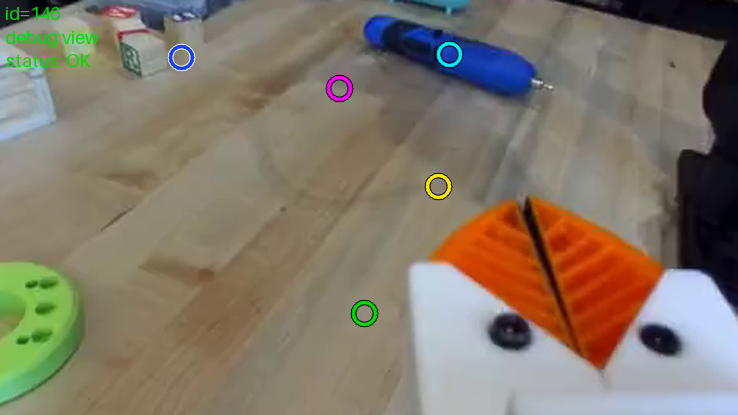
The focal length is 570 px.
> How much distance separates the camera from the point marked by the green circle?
I'd say 14.3 inches.
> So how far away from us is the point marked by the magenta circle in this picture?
23.3 inches from the camera.
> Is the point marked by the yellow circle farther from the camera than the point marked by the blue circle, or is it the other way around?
That would be the point marked by the blue circle.
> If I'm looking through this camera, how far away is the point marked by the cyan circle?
Its depth is about 24.1 inches.
